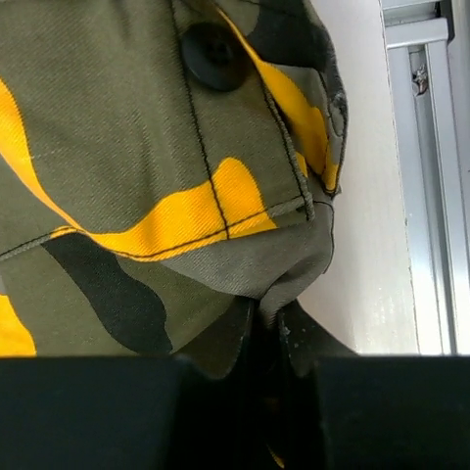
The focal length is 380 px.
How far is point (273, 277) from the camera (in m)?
0.113
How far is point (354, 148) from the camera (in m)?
0.172
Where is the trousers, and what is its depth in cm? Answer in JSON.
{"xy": [107, 147], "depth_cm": 9.2}
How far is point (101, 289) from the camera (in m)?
0.151
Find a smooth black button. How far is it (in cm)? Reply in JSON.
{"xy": [211, 44], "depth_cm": 9.1}
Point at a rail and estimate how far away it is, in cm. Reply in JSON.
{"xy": [439, 196], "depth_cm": 18.2}
